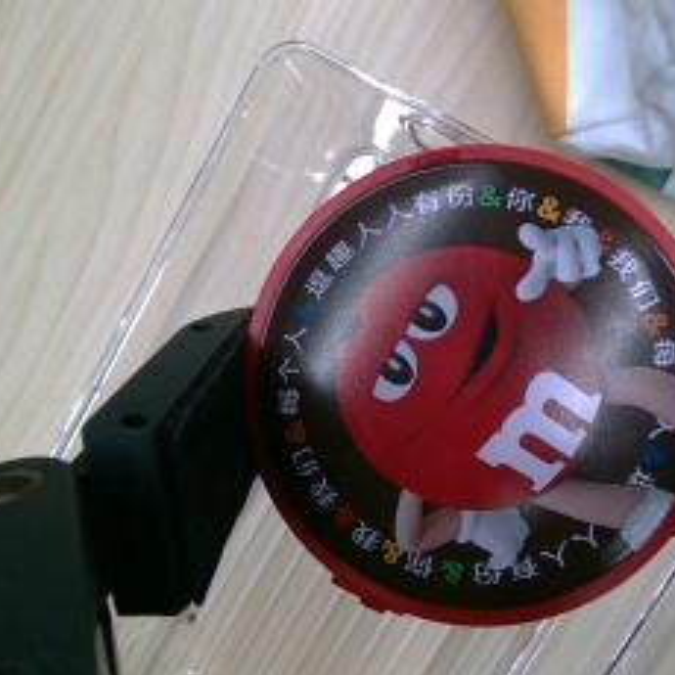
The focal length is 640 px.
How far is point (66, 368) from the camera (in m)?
0.26
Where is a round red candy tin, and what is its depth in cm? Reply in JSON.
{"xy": [488, 371], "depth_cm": 7.6}
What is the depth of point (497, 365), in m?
0.08
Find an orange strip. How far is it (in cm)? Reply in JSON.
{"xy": [550, 57], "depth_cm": 18.4}
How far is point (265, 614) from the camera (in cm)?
24.4
